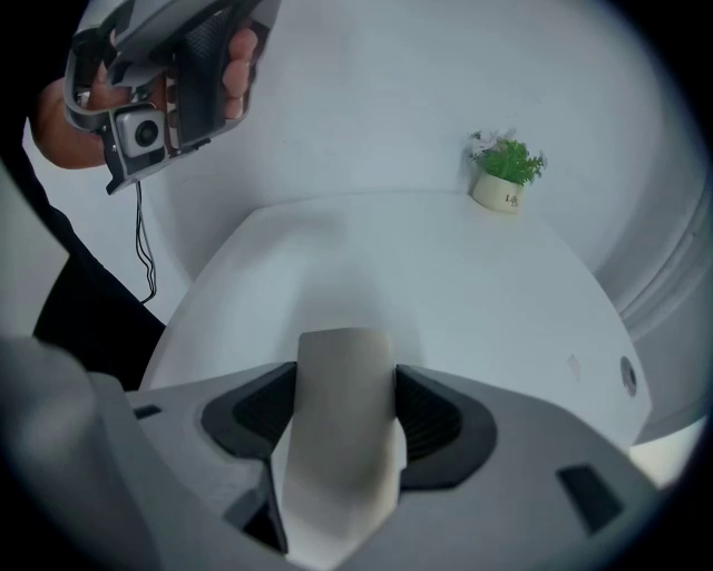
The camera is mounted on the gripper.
* **white round-cornered table pixel:** column 390, row 258
